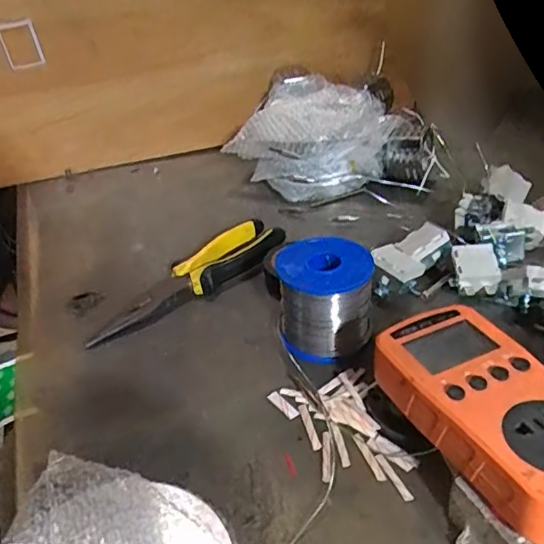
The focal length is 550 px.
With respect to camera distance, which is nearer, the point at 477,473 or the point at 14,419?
the point at 477,473

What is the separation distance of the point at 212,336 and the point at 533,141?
45.8cm

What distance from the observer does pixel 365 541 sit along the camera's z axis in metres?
0.279

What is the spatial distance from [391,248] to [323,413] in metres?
0.161

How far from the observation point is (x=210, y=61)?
68.6cm

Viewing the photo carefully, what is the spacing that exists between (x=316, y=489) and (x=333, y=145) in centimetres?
36.2

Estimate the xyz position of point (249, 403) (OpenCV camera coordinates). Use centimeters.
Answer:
(-1.4, 8.5, 35.5)

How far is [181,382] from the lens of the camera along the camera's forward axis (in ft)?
1.191

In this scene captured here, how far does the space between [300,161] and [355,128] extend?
66mm

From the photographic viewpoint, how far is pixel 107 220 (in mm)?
574

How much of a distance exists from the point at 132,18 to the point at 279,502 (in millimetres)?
566

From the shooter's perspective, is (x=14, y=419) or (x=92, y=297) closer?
(x=14, y=419)

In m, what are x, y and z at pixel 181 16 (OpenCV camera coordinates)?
(-0.103, -0.291, 0.628)

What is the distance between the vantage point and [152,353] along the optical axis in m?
0.387

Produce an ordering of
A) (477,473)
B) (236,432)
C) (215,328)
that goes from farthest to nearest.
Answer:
(215,328) → (236,432) → (477,473)

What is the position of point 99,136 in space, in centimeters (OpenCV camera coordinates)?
(-20.4, -16.1, 65.5)

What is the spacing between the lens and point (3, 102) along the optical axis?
552mm

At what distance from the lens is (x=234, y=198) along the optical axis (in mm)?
604

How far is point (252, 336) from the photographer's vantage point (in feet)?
1.346

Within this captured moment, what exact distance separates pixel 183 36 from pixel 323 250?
1.249ft

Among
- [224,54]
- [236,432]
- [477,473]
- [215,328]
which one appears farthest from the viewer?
[224,54]

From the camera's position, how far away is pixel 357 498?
301 millimetres

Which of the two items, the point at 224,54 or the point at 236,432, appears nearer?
the point at 236,432
